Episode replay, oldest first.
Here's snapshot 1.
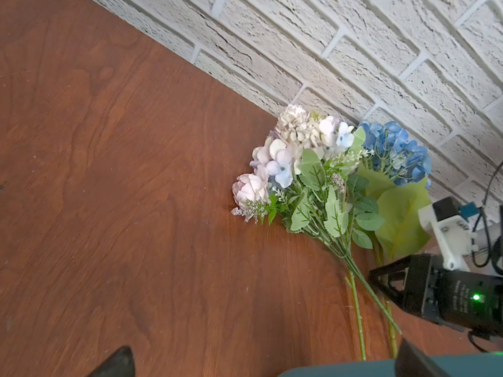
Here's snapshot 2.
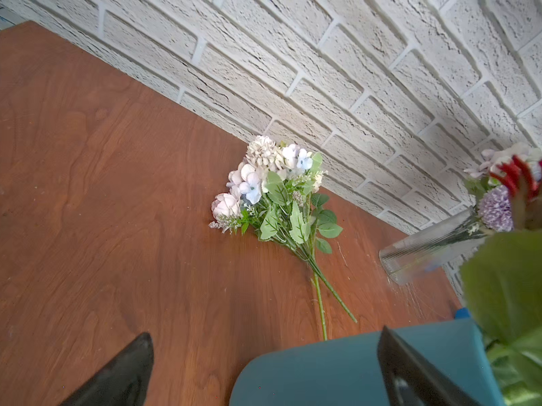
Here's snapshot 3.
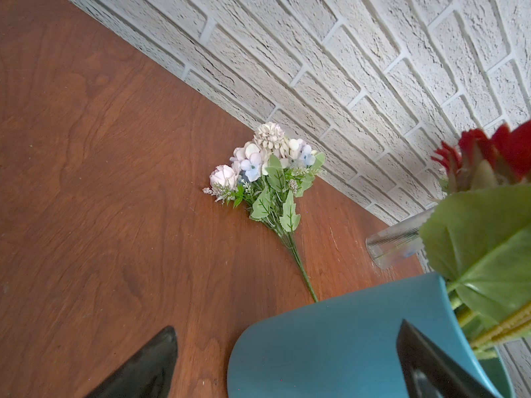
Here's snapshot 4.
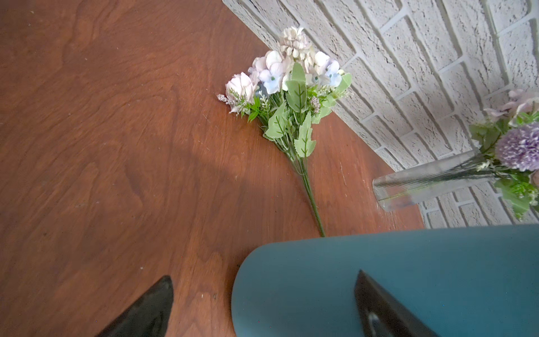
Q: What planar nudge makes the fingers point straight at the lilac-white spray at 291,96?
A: 3.7 cm right, 5.9 cm up
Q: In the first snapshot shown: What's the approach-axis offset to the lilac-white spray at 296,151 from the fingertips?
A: 24.1 cm
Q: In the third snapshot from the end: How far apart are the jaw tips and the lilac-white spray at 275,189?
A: 24.8 cm
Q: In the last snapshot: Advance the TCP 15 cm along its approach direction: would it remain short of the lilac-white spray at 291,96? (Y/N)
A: Y
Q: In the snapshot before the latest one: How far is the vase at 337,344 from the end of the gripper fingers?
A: 7.6 cm
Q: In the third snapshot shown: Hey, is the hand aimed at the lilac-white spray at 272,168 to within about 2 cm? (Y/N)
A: N
